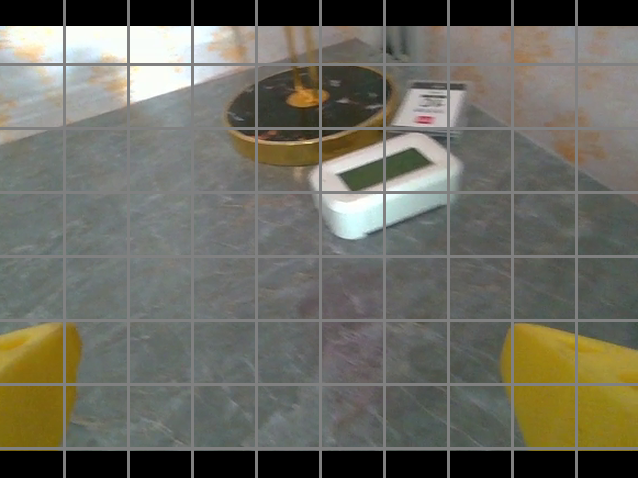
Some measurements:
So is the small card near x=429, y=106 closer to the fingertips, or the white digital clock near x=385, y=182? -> white digital clock
